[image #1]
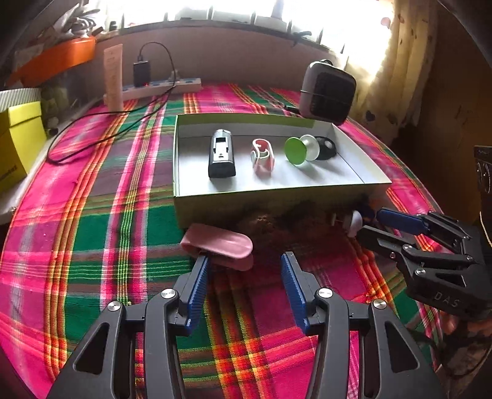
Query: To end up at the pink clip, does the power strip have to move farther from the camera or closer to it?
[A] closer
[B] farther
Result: A
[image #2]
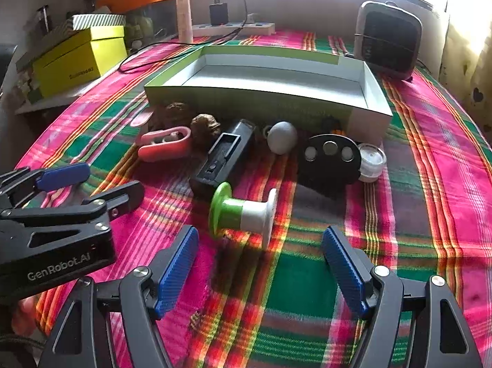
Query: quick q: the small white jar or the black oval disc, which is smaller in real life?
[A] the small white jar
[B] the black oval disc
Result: A
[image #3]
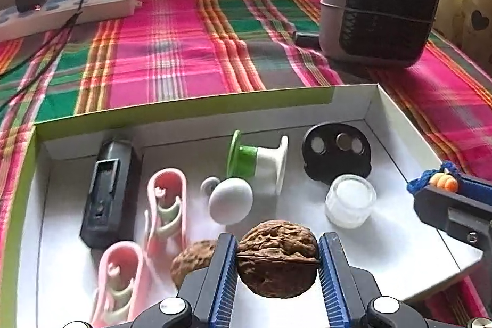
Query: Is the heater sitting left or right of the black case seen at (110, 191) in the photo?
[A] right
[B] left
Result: A
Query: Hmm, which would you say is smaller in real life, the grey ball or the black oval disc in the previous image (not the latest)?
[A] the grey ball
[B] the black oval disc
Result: A
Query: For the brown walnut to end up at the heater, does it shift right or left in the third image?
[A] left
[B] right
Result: B
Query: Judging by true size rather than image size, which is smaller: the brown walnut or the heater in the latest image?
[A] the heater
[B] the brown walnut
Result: B
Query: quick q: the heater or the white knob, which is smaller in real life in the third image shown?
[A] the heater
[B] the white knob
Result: B
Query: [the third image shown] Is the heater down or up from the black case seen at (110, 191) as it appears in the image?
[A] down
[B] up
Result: B
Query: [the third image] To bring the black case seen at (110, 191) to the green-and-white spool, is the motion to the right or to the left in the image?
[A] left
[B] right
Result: B
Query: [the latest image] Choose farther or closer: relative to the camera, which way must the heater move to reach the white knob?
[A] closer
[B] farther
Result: A
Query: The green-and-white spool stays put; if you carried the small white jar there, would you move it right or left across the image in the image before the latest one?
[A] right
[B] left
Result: B
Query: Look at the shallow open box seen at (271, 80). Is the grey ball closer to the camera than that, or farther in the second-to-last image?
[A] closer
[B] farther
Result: A
